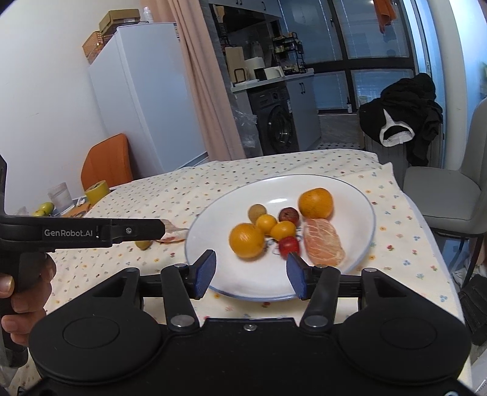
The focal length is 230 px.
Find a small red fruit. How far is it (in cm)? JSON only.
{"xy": [288, 245], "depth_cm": 22.2}
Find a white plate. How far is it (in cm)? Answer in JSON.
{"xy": [261, 279], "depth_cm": 21.6}
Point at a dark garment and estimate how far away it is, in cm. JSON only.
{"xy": [408, 100], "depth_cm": 77.0}
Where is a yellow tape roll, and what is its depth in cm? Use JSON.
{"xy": [97, 191], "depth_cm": 56.7}
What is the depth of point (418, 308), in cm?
5.2
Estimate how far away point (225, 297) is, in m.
0.21
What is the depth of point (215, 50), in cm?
121.6
